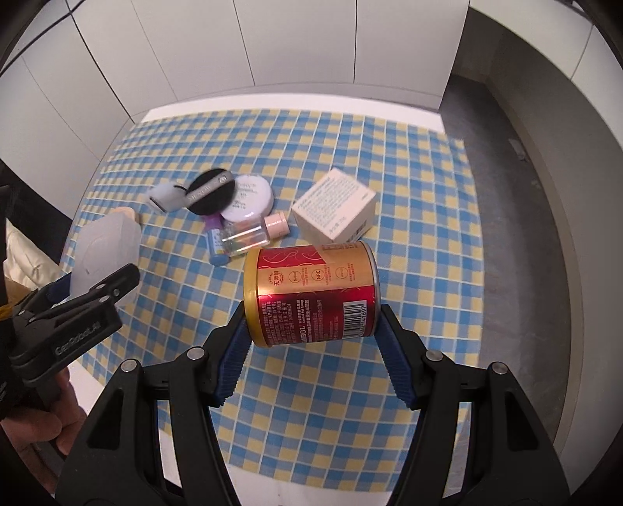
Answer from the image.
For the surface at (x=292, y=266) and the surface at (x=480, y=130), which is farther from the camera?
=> The more distant is the surface at (x=480, y=130).
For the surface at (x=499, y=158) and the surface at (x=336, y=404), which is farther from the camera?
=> The more distant is the surface at (x=499, y=158).
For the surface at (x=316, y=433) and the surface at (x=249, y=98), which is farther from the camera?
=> The more distant is the surface at (x=249, y=98).
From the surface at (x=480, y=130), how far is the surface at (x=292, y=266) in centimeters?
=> I'd say 129.3 cm.
